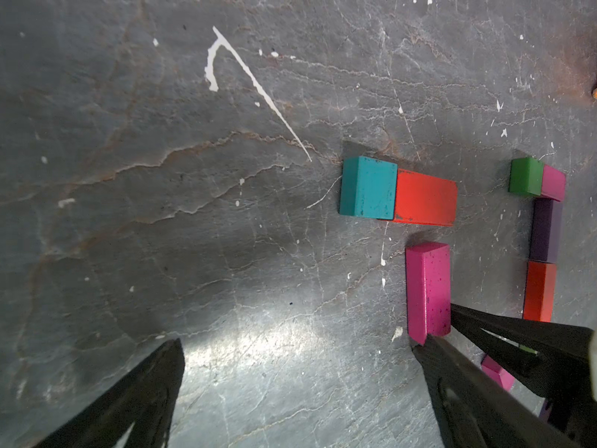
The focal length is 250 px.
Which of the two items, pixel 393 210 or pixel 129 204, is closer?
pixel 129 204

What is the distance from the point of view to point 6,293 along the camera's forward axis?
85 millimetres

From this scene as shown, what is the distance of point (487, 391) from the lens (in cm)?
6.7

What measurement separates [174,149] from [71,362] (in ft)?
0.273

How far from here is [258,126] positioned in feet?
0.389

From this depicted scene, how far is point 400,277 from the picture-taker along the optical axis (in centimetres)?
17.3

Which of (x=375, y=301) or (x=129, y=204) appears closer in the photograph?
(x=129, y=204)

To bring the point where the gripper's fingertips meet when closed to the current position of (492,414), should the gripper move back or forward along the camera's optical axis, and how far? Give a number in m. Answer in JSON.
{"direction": "back", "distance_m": 0.033}

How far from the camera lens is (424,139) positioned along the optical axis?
174mm

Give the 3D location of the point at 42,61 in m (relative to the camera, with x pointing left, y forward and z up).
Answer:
(0.086, 0.084, 0.051)

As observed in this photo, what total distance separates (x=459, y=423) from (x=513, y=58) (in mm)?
289

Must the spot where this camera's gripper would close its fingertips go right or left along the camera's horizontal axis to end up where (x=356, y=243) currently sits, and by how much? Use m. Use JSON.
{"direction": "right", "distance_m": 0.033}

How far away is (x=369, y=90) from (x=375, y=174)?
52 millimetres

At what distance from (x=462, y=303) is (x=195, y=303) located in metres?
0.211

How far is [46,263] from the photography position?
8.9cm

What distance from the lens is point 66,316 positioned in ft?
0.305

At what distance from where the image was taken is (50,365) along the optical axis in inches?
3.64

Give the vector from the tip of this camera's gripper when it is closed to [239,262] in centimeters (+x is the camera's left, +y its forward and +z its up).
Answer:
(3.0, 2.3, 3.0)

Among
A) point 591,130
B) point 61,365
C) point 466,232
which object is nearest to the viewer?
point 61,365

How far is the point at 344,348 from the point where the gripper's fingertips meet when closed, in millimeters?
67

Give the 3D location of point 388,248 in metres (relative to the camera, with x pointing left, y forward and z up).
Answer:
(-0.060, 0.165, -0.015)

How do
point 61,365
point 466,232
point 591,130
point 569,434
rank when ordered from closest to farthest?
point 61,365 < point 569,434 < point 466,232 < point 591,130

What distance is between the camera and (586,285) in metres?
0.363

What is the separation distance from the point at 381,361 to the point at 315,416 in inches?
2.11

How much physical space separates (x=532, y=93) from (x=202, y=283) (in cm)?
34.4

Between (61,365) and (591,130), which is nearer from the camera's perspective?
(61,365)

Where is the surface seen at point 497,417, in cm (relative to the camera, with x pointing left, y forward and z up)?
(-4.9, 6.2, -4.4)
